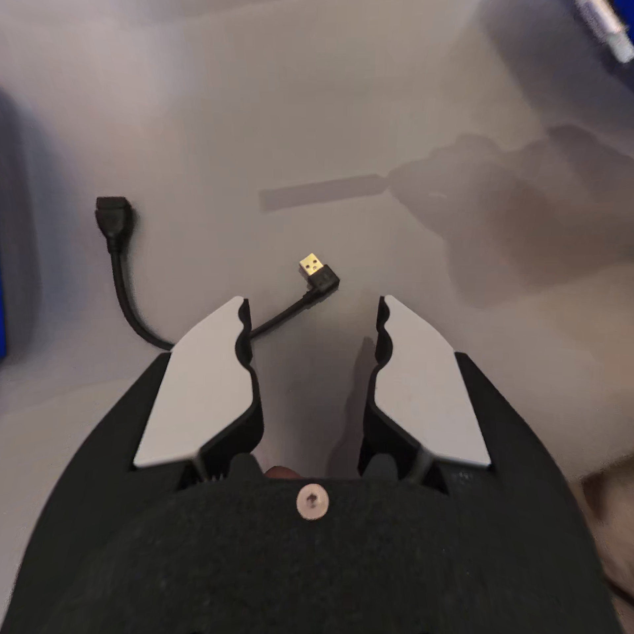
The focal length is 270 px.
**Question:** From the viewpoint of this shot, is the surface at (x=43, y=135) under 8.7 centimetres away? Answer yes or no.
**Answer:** no

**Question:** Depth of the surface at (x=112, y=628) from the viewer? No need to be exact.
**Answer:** Roughly 4 centimetres from the viewpoint.

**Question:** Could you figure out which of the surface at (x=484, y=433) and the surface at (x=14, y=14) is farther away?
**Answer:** The surface at (x=14, y=14), by depth.

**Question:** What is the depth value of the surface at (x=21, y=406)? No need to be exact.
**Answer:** It's 16 centimetres away.

